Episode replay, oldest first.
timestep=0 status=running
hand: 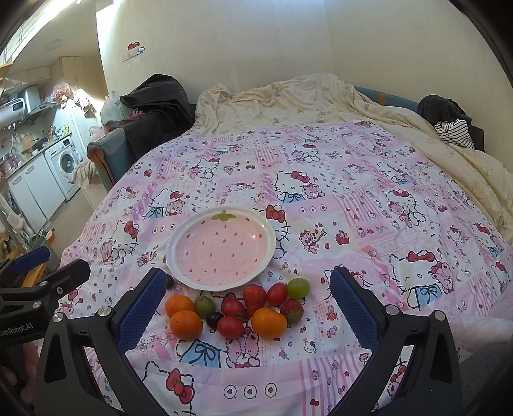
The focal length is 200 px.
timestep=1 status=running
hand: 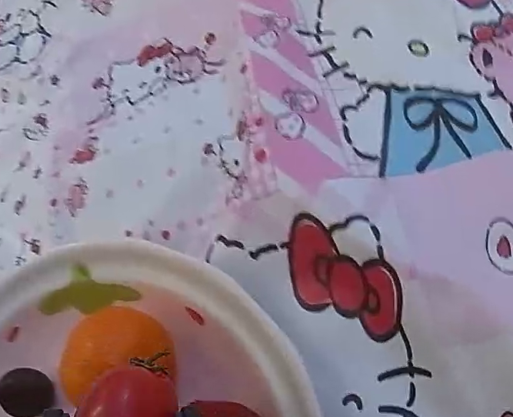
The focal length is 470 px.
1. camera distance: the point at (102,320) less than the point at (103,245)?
Yes
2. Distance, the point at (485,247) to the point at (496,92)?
62 mm
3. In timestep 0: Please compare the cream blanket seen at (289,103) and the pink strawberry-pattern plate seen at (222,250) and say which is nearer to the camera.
The pink strawberry-pattern plate
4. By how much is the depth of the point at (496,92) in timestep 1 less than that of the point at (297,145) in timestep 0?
484 mm
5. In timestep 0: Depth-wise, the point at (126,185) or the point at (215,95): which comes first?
The point at (126,185)
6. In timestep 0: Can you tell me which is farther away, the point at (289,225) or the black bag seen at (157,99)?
The black bag seen at (157,99)
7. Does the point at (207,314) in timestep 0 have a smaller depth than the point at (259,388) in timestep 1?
No
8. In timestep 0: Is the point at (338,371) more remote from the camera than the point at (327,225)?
No
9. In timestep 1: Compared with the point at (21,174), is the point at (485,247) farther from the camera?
No
